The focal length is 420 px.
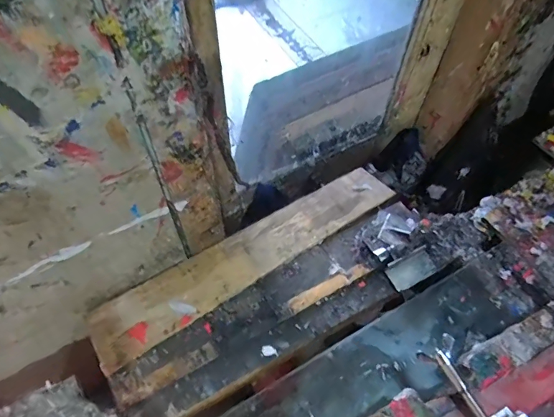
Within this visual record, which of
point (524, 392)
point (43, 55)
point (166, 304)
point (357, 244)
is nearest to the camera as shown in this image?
point (43, 55)

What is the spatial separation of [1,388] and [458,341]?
552 millimetres

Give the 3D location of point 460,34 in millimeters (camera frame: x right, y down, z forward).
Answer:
(252, -240, 575)

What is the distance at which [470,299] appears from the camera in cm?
47.9

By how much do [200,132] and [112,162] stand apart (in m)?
0.080

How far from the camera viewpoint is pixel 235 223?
2.267ft

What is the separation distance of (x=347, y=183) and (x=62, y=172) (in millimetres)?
369

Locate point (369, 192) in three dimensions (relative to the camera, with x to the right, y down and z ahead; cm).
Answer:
(12.4, -2.2, 56.3)

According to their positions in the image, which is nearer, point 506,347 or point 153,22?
point 153,22

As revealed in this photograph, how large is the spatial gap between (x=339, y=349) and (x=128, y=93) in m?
0.328

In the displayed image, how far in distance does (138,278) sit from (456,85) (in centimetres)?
52.6

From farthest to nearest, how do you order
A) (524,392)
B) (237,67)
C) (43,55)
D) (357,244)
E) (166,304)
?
(237,67) > (357,244) > (166,304) > (524,392) > (43,55)

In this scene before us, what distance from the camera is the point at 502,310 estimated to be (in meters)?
0.474

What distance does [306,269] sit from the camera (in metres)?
0.494

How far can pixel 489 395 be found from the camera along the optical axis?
382mm

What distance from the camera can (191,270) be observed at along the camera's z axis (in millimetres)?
492

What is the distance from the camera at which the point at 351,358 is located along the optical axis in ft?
1.456

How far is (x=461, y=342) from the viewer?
0.449 meters

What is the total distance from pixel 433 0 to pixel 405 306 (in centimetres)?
38.8

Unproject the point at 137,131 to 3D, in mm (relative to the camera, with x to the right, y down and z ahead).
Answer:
(-110, -61, 328)

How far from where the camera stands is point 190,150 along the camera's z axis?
376 millimetres

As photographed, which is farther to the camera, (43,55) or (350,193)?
(350,193)

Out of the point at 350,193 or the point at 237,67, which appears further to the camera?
the point at 237,67
